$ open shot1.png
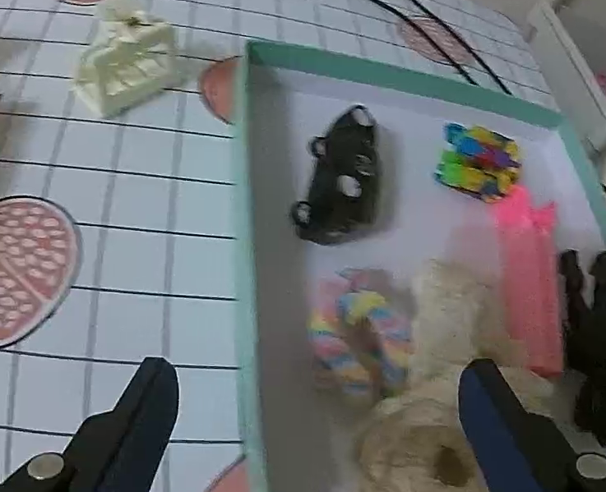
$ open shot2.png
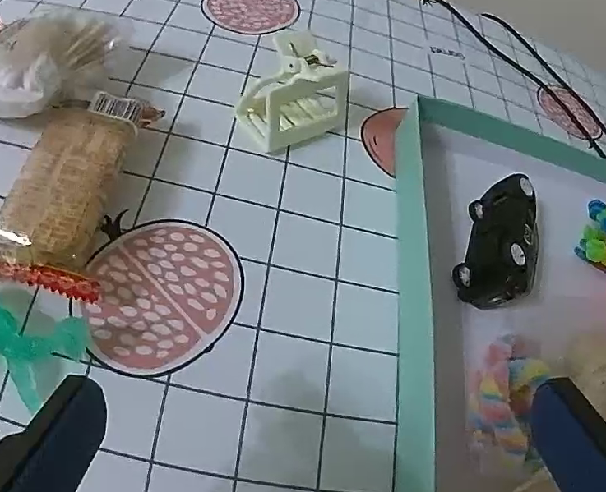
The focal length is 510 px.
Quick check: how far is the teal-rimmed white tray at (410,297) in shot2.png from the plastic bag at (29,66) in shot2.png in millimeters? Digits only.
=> 185
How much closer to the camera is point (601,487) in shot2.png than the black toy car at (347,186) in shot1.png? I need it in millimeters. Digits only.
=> 136
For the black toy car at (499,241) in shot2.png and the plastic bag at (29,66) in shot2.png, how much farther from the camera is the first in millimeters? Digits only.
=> 33
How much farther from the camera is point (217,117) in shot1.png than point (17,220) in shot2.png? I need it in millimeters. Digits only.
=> 91
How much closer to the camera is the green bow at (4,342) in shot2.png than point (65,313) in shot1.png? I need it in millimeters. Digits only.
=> 28
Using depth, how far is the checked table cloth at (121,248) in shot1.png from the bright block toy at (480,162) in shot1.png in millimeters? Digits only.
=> 183
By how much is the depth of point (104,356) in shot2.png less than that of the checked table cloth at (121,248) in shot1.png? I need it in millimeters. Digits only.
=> 32
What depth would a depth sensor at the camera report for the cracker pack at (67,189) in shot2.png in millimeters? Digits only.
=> 173
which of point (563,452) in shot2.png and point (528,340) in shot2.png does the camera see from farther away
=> point (528,340) in shot2.png
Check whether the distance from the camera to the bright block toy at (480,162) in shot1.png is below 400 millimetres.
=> yep
